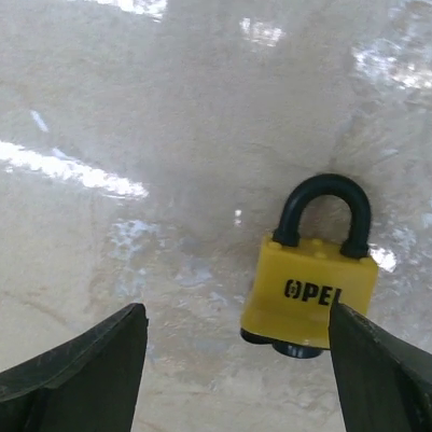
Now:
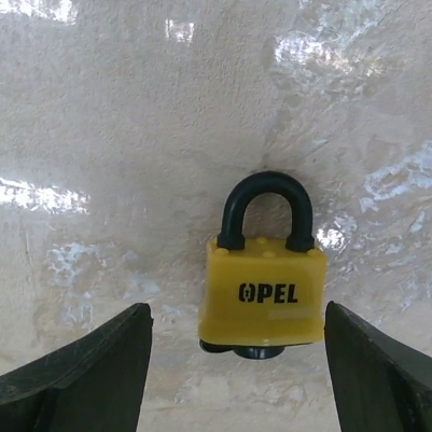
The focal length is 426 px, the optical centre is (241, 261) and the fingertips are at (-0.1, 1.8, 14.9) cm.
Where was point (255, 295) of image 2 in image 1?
[301, 293]
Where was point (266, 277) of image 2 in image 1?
[314, 277]
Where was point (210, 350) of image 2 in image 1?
[249, 340]
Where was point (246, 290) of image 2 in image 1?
[293, 287]
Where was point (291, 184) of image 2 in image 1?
[354, 190]
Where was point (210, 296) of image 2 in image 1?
[257, 288]
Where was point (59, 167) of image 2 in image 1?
[135, 147]
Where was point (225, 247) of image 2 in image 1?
[279, 242]
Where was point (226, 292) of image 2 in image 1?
[273, 286]
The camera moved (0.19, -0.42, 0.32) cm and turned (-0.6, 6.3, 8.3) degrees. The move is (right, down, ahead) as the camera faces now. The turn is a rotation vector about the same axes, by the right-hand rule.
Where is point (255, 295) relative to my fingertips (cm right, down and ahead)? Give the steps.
In image 1: (301, 293)
Lens distortion: small
Without the rotation = (301, 293) rotated by (0.6, -6.3, -8.3) degrees = (258, 283)
Disparity in y = 283 − 295 = -12 px
Pixels from centre = 283 − 261 = 22 px
Depth = (focal length × move down − pixels from centre × move ahead) / disparity = (426 × (-0.42) − 22 × 0.32) / (-12) = (-178.92 − 7.04) / (-12) = -185.96 / (-12) = 15.5 cm
Right of the camera = (x − centre x) × depth / focal length = (255 − 241) × 15.5 / 426 = 0.5 cm
Down from the camera = (y − centre y) × depth / focal length = (295 − 261) × 15.5 / 426 = 1.2 cm
Offset = (right, down, depth) − fingertips = (0.5, 1.2, 15.5) − (-0.1, 1.8, 14.9) = (0.6, -0.6, 0.6) cm
Is that point where the fingertips would close? maybe
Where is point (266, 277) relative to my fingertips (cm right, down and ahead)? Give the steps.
In image 1: (314, 277)
Lens distortion: small
Without the rotation = (314, 277) rotated by (0.6, -6.3, -8.3) degrees = (268, 265)
Disparity in y = 265 − 277 = -12 px
Pixels from centre = 265 − 261 = 4 px
Depth = (focal length × move down − pixels from centre × move ahead) / disparity = (426 × (-0.42) − 4 × 0.32) / (-12) = (-178.92 − 1.28) / (-12) = -180.2 / (-12) = 15.0 cm
Right of the camera = (x − centre x) × depth / focal length = (266 − 241) × 15.0 / 426 = 0.9 cm
Down from the camera = (y − centre y) × depth / focal length = (277 − 261) × 15.0 / 426 = 0.6 cm
Offset = (right, down, depth) − fingertips = (0.9, 0.6, 15.0) − (-0.1, 1.8, 14.9) = (1.0, -1.2, 0.1) cm
Is that point where the fingertips would close? maybe
